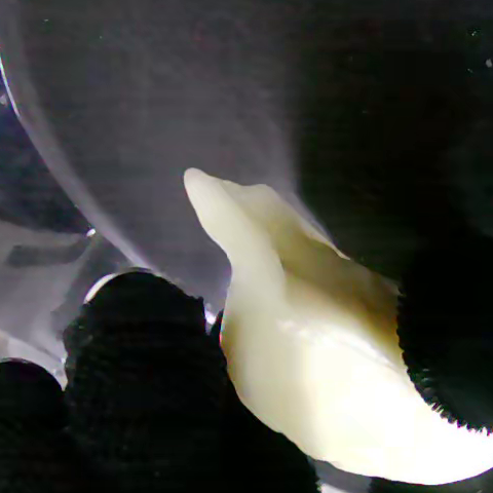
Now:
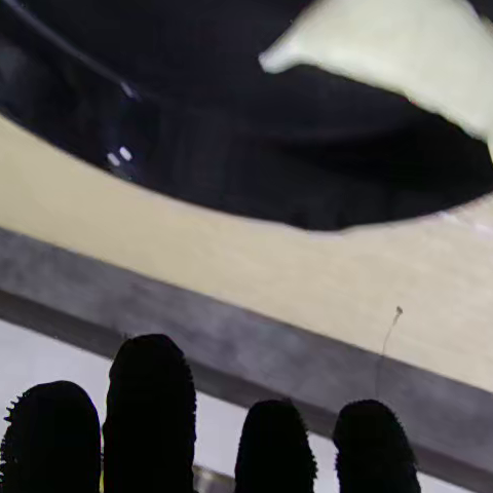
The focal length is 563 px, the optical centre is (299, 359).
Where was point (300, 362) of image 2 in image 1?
out of view
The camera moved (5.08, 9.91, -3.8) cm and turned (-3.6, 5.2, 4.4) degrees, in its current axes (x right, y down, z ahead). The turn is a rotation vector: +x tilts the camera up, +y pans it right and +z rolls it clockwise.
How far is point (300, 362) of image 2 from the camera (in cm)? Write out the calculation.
Same point in image 1: out of view, so can't triangulate
Depth by eye ≈ 47.8 cm
